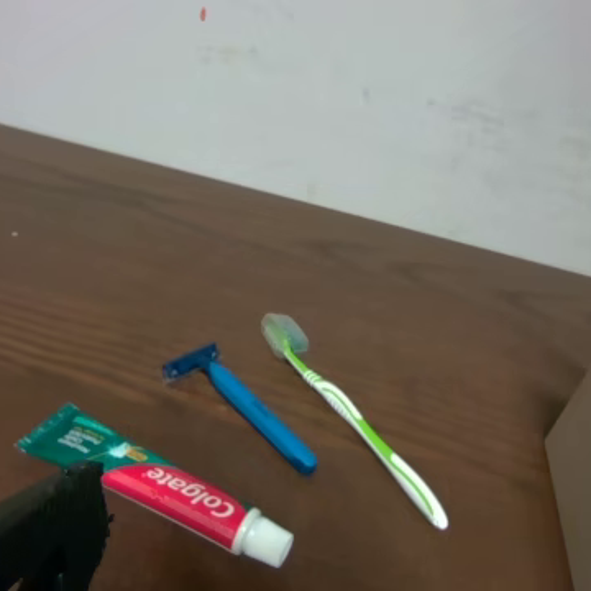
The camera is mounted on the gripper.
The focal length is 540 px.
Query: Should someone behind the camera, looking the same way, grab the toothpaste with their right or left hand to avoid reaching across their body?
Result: left
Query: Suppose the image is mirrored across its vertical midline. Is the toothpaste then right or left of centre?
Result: right
